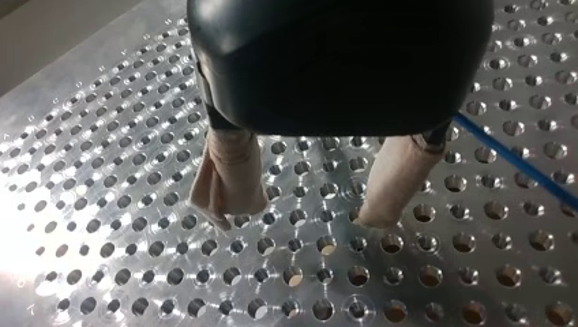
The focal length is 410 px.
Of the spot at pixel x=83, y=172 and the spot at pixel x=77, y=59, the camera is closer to the spot at pixel x=83, y=172.
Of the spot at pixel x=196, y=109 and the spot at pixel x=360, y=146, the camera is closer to the spot at pixel x=360, y=146.
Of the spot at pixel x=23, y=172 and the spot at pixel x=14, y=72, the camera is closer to the spot at pixel x=23, y=172.
